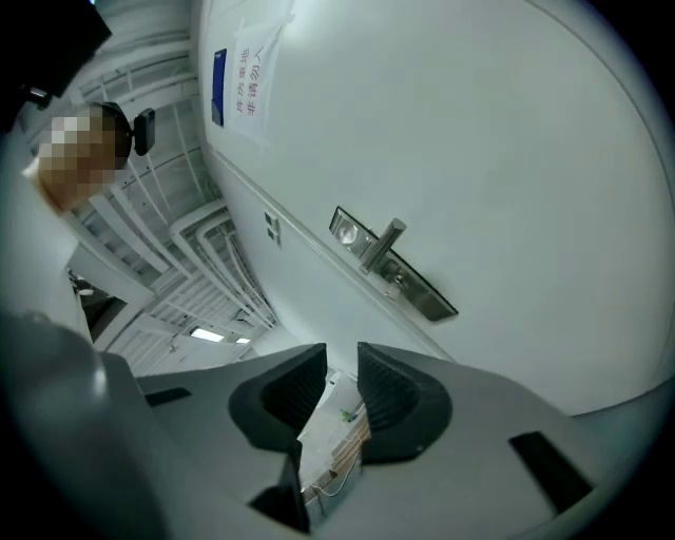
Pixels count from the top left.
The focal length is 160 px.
- How far away from the viewer does the point at (371, 384) sit?
1) 15.1 cm
2) 8.6 cm
- 2
- Checking: how far is the point at (341, 378) from my camera right now?
1) 64.0 cm
2) 127.7 cm
3) 32.1 cm
4) 254.5 cm
- 4
- As seen in the photo, which lies farther from the camera: the point at (394, 353) or the point at (211, 209)?
1) the point at (394, 353)
2) the point at (211, 209)
- 2
- Distance of the point at (416, 347) from camera < 100 cm?
1) No
2) Yes
- 2
- Depth of the point at (195, 242) from the viewer?
1) 126.1 cm
2) 250.6 cm
3) 63.5 cm
4) 32.0 cm
- 1
- depth of the point at (382, 320)
1) 55.8 cm
2) 13.5 cm
3) 27.4 cm
- 1
